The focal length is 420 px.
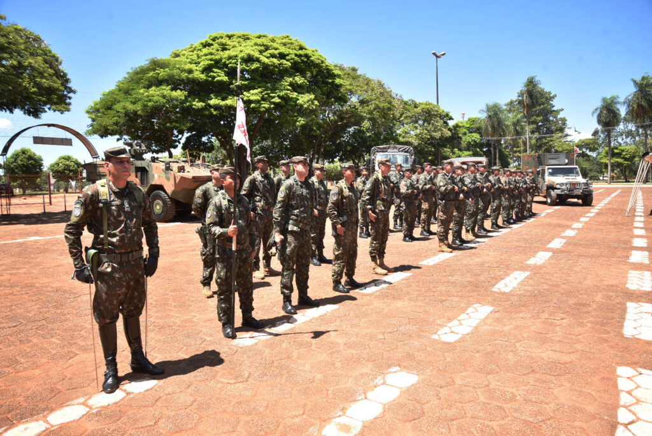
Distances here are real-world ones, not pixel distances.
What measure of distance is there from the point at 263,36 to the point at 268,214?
21.2 metres

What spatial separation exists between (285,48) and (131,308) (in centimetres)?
2310

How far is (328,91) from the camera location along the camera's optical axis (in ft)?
88.8

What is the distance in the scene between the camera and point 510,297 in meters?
5.95

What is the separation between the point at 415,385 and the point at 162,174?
1349cm

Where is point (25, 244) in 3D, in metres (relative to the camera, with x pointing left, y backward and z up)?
(7.79, -10.88, -0.68)

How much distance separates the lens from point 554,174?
840 inches

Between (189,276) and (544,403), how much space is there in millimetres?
5857

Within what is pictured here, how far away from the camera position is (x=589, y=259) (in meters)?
8.39

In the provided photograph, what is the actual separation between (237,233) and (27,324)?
290 cm

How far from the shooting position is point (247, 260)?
475cm

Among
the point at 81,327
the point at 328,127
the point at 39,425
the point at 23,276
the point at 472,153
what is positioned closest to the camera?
the point at 39,425

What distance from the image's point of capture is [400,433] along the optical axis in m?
2.91

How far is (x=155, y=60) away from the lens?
71.0ft

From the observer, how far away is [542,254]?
356 inches

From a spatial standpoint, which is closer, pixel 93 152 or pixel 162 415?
pixel 162 415

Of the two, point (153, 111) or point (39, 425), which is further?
point (153, 111)

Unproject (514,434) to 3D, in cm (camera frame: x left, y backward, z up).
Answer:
(-130, -289, -149)

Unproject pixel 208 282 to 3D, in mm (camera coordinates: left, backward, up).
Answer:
(1789, -6402, -984)

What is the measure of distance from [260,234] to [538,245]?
7.01 m

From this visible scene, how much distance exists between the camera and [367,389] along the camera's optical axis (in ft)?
11.5

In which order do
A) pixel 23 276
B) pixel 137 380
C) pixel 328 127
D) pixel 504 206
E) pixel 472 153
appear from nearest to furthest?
pixel 137 380 → pixel 23 276 → pixel 504 206 → pixel 328 127 → pixel 472 153
